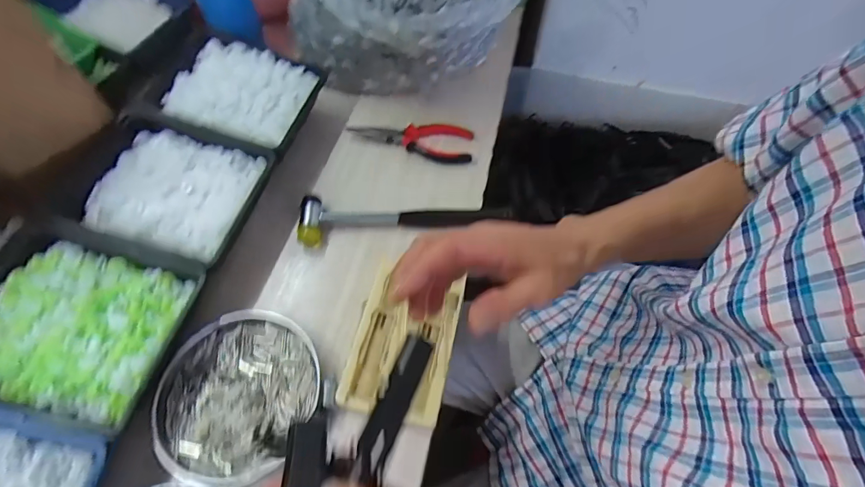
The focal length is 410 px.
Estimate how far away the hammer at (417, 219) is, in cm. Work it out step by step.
Edge pixels: (298, 218), (512, 218)
True span across the line of sight ≈ 24.0 cm
Span in pixels = 512 - 298 = 214 px
Distance = focal length · true span / span in pixels = 410 · 24.0 / 214 = 46.0 cm
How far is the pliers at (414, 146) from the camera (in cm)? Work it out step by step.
Edge pixels: (347, 127), (470, 140)
True span across the line of sight ≈ 15.8 cm
Span in pixels = √((470 - 347)² + (140 - 127)²) = 124 px
Distance = focal length · true span / span in pixels = 410 · 15.8 / 124 = 52.2 cm
